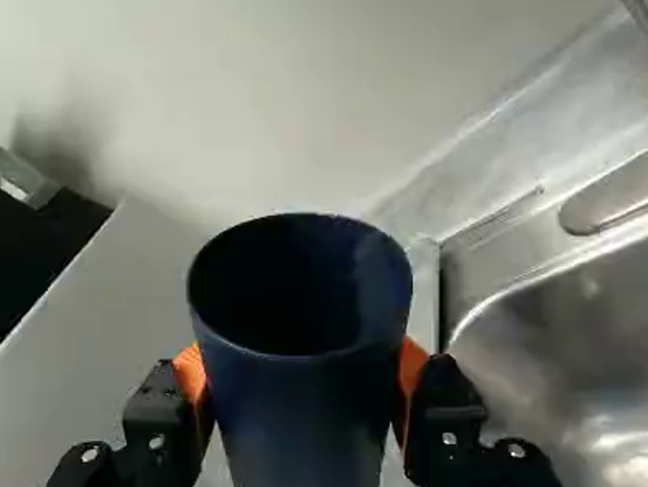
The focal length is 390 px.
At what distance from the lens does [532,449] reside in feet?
0.40

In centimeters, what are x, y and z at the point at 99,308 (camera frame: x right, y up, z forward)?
(-23.5, -6.8, 39.3)

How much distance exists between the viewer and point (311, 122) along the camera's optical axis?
0.46m

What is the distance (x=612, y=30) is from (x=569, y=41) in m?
0.03

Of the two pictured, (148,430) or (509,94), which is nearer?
(148,430)

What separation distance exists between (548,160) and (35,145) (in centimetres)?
66.6

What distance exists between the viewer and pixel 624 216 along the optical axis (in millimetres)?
322

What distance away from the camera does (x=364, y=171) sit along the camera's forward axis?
0.49m

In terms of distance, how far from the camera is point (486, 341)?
1.271ft

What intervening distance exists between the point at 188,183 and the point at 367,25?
312mm

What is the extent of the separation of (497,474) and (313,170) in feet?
1.40

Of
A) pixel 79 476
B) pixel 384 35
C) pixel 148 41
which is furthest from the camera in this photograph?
pixel 148 41

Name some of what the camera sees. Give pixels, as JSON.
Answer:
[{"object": "dark blue cup", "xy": [301, 428]}]

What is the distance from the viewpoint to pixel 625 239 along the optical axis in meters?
0.32

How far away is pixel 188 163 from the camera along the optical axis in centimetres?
53.4

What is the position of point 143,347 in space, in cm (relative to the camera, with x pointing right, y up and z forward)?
(-19.4, -11.2, 40.4)

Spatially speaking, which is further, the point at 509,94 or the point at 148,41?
the point at 148,41

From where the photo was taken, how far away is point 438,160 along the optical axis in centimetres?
44.1
